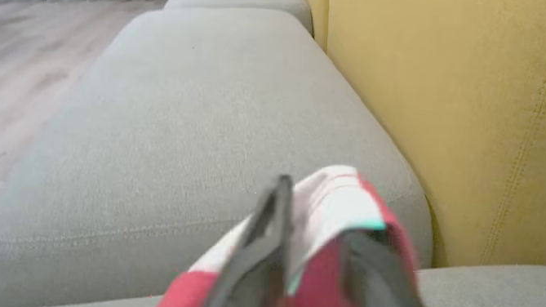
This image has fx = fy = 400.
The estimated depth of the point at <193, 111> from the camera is 62.2 cm.
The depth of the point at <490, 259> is 45.7 cm.
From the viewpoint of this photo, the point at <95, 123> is 60.9 cm away.
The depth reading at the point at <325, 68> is 84.0 cm.
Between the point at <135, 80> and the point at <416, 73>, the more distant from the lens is the point at <135, 80>.
